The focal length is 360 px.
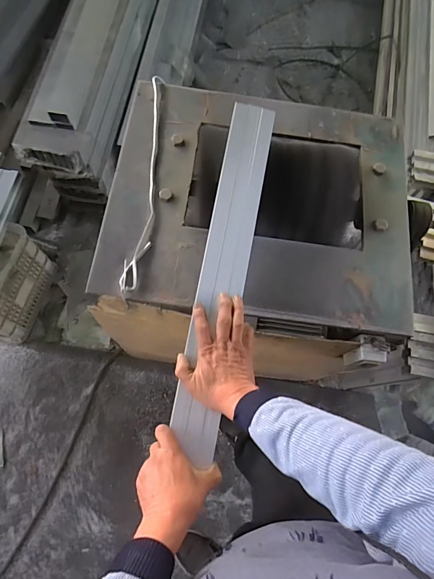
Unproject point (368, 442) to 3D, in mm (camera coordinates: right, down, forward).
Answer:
(160, 162, 383)

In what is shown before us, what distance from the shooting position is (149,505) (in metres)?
0.494

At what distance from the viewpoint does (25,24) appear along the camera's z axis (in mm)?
1522

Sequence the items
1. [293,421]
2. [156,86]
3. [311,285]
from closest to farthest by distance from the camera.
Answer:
[293,421] < [311,285] < [156,86]

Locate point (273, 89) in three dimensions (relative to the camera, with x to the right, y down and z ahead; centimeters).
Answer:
(31.2, -110.2, 202.4)

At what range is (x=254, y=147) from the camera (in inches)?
26.70

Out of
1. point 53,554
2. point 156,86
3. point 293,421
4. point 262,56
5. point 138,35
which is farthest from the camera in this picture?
point 262,56

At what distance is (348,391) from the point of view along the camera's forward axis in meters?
1.428

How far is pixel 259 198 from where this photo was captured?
662 millimetres

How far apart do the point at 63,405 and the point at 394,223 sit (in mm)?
1242

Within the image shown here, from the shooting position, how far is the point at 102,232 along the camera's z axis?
27.74 inches

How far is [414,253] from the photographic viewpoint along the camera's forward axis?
1.015 metres

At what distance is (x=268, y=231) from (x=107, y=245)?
32.1 cm

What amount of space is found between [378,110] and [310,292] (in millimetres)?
1804

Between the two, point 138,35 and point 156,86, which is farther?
point 138,35

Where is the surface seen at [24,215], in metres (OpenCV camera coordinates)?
(-0.771, -0.295, 1.459)

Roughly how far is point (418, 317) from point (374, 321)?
0.336 metres

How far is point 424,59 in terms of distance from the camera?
2.118 metres

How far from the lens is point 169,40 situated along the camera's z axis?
5.580 feet

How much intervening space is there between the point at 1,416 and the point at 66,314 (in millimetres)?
430

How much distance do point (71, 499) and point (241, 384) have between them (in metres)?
1.065

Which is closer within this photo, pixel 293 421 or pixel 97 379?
pixel 293 421

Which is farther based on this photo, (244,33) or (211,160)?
(244,33)
